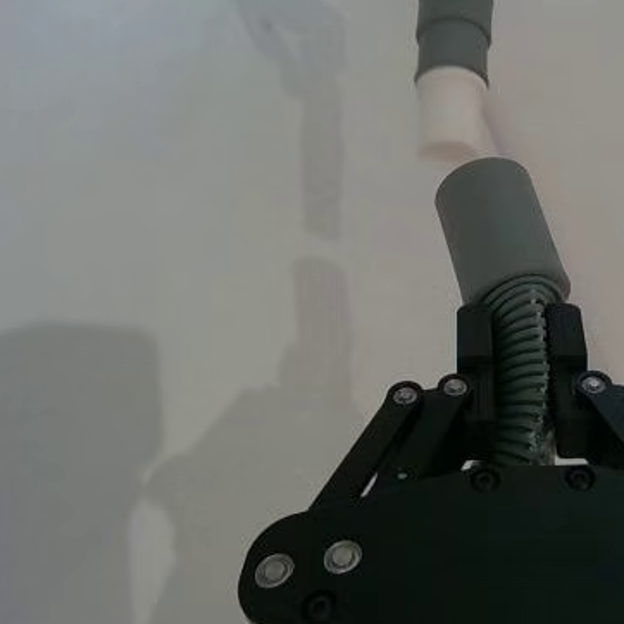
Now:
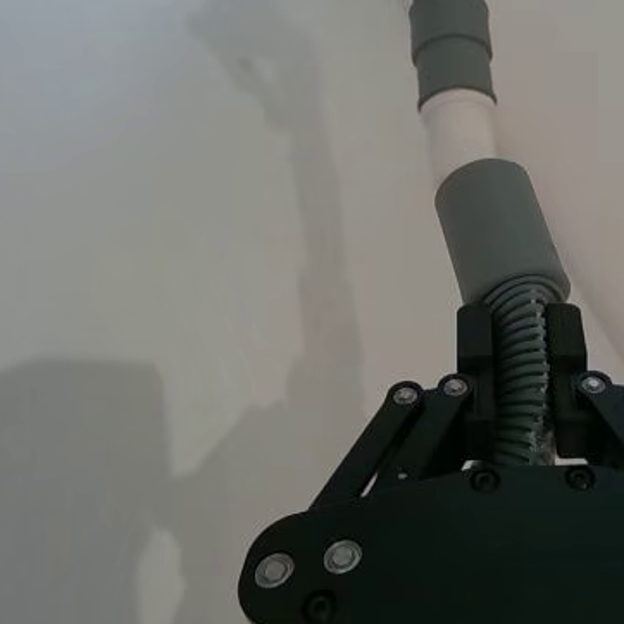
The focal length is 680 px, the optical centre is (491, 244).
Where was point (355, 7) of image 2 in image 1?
out of view
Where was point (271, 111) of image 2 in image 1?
[284, 77]
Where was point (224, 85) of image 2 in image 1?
[244, 46]
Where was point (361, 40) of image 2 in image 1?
[384, 26]
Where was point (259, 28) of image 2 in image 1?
out of view
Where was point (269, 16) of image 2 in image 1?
out of view
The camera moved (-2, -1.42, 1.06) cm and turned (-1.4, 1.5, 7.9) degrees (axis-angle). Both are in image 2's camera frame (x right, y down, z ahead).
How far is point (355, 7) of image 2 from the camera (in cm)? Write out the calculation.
Match in image 1: out of view, so can't triangulate
Depth ≈ 47.1 cm
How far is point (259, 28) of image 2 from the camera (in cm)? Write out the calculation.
Match in image 1: out of view, so can't triangulate
Depth ≈ 39.0 cm
